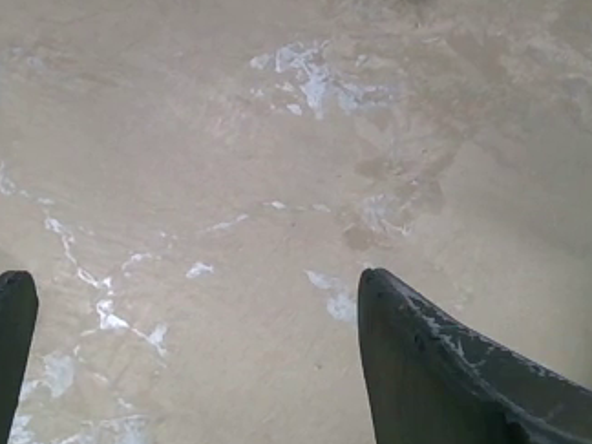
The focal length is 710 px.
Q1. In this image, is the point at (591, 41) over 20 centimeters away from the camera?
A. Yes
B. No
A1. A.

